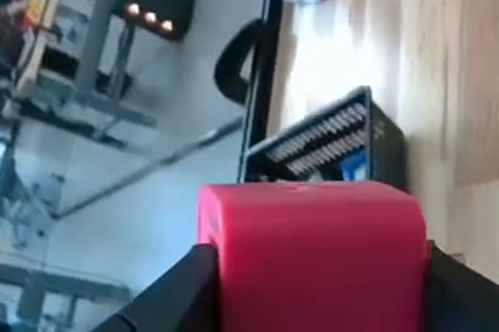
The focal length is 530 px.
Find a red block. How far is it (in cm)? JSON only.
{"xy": [320, 242], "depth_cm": 8.9}
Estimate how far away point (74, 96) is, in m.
3.427
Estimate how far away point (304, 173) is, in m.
0.479
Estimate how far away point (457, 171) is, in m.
0.352
